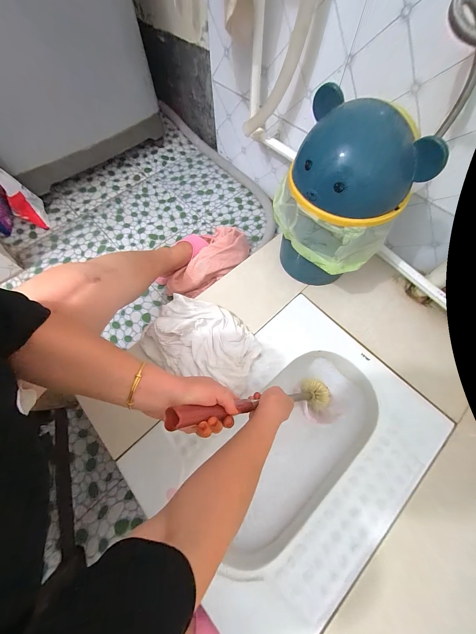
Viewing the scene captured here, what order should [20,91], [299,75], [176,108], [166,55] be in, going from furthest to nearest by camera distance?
[176,108] → [166,55] → [20,91] → [299,75]

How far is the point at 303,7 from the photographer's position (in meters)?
0.484

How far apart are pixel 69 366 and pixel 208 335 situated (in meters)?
0.315

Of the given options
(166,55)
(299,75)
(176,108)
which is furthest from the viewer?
(176,108)

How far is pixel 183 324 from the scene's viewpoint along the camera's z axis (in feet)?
1.763

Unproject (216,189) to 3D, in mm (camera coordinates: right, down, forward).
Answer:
(-85, -511, 936)

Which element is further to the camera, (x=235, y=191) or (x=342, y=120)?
(x=235, y=191)

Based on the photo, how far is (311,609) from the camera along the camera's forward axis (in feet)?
1.243

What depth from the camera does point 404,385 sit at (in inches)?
21.15

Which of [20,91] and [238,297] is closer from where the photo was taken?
[238,297]

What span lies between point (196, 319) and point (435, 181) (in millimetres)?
602

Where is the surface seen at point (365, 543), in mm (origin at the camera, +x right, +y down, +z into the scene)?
(230, 410, 423)

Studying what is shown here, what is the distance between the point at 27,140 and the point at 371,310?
1247mm

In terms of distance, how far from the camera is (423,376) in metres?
0.544

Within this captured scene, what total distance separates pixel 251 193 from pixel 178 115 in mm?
510

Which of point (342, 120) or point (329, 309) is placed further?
point (329, 309)

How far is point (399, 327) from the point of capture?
606 millimetres

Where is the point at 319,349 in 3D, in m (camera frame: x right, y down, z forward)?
(0.199, 0.079, 0.572)

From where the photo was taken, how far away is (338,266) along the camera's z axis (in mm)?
490

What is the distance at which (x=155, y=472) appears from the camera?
45.9 cm

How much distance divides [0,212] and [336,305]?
1.119 meters

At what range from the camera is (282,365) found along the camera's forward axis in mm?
557

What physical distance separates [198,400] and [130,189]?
939 mm
